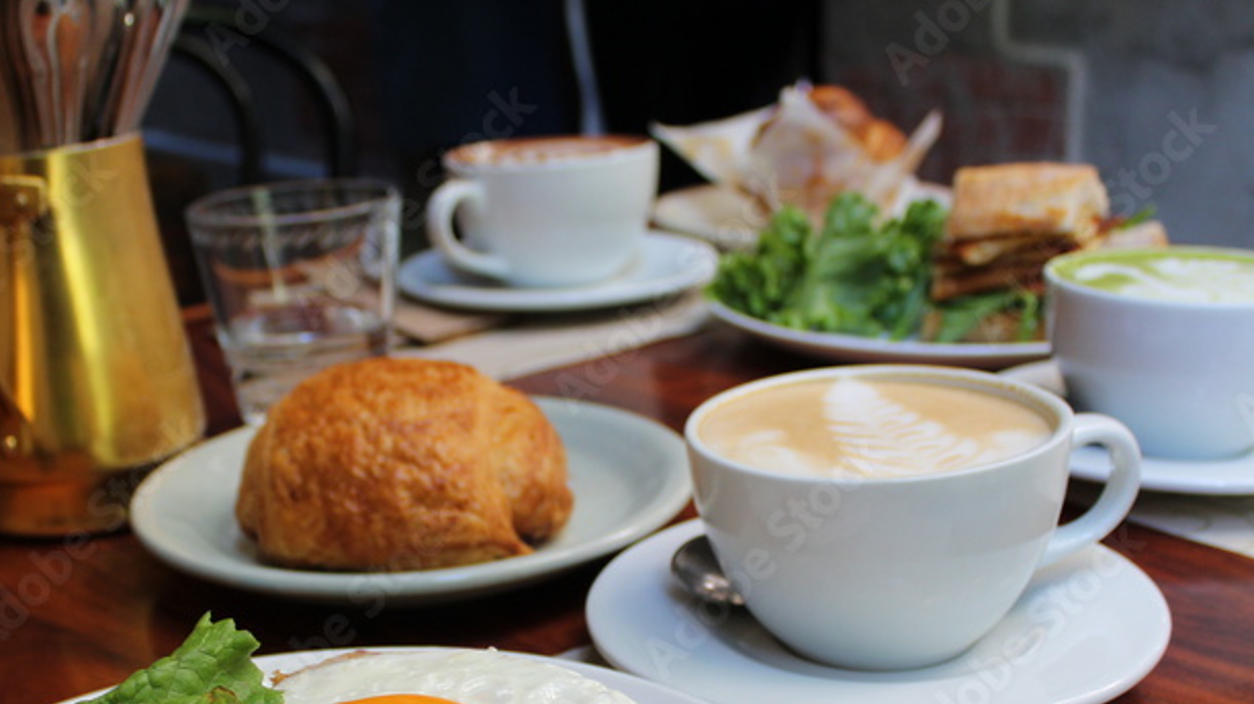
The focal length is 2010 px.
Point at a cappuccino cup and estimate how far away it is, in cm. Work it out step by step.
Location: (892, 504)
Opposite edges: (700, 512), (1134, 488)
Size in pixels = √((1134 − 700)² + (512 − 488)²) = 435 px
True size ≈ 11.8 cm
Distance from the camera = focal length × true size / size in pixels = 2010 × 11.8 / 435 = 54.5 cm
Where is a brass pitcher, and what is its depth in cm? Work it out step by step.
Location: (52, 334)
Opposite edges: (27, 154), (80, 531)
Size in pixels = √((80 − 27)² + (531 − 154)²) = 381 px
True size ≈ 12.8 cm
Distance from the camera = focal length × true size / size in pixels = 2010 × 12.8 / 381 = 67.5 cm
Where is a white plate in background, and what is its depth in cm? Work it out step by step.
Location: (596, 529)
Opposite edges: (138, 537), (686, 488)
Size in pixels = √((686 − 138)² + (537 − 488)²) = 550 px
True size ≈ 18.6 cm
Distance from the camera = focal length × true size / size in pixels = 2010 × 18.6 / 550 = 68.0 cm
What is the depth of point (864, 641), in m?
0.546
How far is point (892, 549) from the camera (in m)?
0.526
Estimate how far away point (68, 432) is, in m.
0.686
